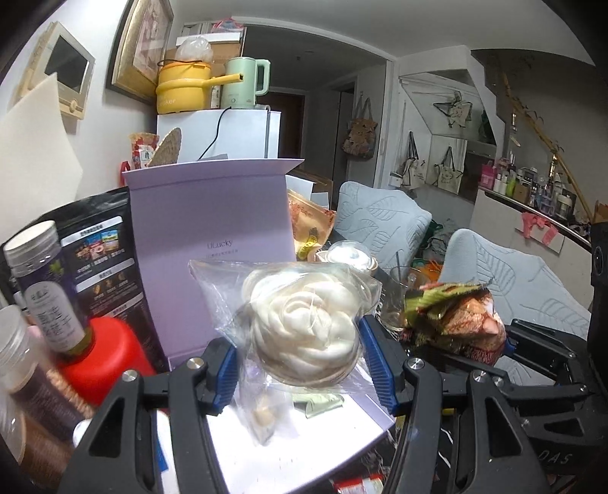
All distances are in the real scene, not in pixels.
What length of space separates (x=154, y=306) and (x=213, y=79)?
82.3 cm

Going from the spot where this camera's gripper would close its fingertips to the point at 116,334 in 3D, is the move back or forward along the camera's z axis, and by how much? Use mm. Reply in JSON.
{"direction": "forward", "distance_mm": 36}

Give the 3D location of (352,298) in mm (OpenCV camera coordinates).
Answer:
(24, 20, 112)

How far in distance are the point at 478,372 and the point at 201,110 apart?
1004 millimetres

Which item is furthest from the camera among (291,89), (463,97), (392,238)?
(291,89)

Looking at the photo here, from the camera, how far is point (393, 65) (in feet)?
4.519

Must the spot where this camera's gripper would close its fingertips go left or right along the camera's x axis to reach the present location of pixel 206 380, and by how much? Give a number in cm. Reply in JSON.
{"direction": "left", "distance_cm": 3.4}

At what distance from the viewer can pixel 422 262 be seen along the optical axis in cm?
159.7

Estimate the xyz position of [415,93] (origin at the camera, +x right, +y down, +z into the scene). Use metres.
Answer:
(1.052, -1.524, 1.585)

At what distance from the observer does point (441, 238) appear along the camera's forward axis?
1.873 metres

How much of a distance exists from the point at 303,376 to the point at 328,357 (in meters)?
0.014

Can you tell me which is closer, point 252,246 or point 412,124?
point 252,246

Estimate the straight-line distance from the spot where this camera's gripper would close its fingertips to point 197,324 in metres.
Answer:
0.210

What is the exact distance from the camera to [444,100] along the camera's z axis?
5.412 ft

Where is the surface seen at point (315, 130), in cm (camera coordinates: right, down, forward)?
(19.8, -196.8, 325.2)

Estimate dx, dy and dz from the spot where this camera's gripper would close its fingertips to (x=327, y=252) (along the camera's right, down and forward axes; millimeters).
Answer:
(40, -41, 244)

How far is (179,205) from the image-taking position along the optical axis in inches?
10.12

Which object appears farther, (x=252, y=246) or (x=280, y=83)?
(x=280, y=83)

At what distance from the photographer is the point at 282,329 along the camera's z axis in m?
0.097

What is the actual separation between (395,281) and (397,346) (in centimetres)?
34.0

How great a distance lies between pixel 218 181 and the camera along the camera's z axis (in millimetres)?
281

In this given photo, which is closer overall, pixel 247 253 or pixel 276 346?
pixel 276 346

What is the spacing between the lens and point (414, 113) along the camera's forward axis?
5.517 feet

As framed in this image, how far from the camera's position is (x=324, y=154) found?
3.181 m

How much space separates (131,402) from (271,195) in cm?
30.8

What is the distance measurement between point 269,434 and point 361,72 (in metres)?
2.782

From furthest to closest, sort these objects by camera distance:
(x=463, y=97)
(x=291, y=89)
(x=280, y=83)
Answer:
1. (x=291, y=89)
2. (x=280, y=83)
3. (x=463, y=97)
